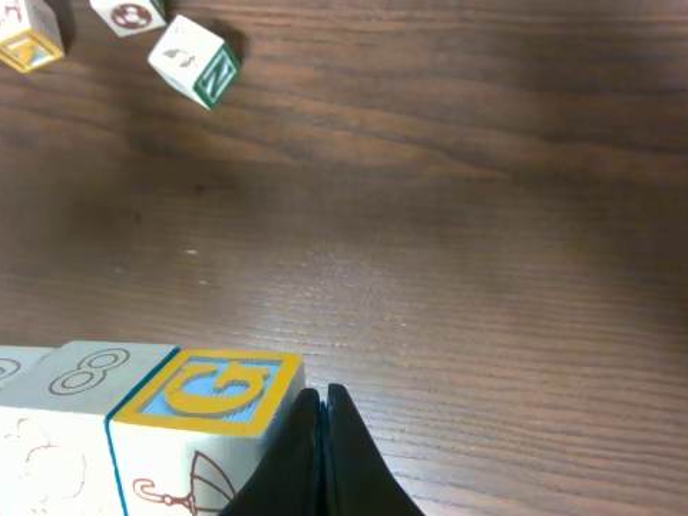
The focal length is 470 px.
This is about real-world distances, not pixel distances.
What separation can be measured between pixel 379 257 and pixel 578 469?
0.440 feet

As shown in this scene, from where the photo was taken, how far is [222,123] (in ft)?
0.831

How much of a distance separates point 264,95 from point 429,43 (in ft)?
0.303

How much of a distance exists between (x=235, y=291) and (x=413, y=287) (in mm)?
92

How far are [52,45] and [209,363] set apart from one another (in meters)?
0.252

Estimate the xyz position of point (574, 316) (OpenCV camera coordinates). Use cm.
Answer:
(10.9, 2.8, 22.9)

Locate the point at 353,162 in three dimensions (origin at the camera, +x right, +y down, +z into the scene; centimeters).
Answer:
(0.4, -5.0, 24.5)

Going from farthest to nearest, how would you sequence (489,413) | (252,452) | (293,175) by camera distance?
(293,175), (489,413), (252,452)

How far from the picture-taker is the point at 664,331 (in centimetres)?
22.6

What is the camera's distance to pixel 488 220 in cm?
23.7

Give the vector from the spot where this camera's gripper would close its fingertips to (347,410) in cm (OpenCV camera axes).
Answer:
(0.8, -0.8, -1.4)

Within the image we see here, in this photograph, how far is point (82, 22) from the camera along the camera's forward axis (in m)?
0.267

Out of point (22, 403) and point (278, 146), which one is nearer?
point (22, 403)

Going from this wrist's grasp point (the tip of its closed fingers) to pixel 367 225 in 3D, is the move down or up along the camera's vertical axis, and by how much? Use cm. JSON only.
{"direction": "up", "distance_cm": 5.1}

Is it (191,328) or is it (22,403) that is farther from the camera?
(191,328)

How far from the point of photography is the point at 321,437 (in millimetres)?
76

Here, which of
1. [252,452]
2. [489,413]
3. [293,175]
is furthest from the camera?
[293,175]

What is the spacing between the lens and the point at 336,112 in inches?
9.81

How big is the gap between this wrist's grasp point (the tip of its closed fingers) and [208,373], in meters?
0.024

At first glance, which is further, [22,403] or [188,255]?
[188,255]

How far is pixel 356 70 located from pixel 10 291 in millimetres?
231

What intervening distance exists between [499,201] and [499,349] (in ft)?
0.238

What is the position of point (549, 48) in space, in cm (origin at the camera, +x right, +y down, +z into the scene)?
(10.5, -10.8, 24.5)

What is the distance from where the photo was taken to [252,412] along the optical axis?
0.084 m

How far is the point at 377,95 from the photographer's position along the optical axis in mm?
249

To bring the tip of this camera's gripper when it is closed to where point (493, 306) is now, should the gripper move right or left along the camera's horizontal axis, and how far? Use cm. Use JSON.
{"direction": "right", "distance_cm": 8.0}

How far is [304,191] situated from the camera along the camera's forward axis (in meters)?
0.246
